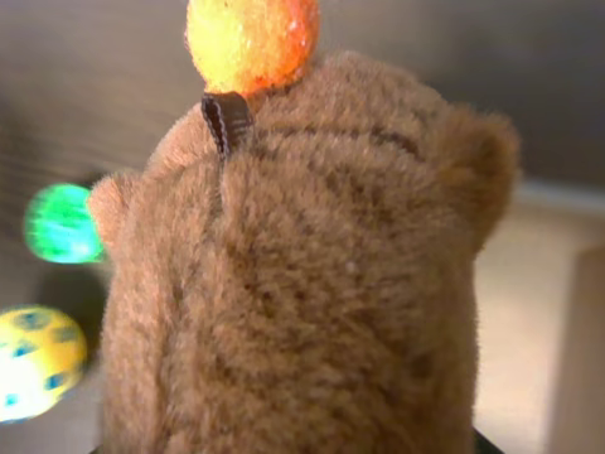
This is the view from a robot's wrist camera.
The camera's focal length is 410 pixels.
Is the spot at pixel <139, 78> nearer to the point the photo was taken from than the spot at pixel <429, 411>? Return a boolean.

False

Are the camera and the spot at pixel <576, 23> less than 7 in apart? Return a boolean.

False

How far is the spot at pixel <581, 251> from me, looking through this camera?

9 in.

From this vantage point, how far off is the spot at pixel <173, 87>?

12 in.

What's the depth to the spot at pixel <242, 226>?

3 in.

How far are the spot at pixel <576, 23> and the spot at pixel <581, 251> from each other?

5 in.

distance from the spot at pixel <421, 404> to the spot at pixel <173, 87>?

11 in.

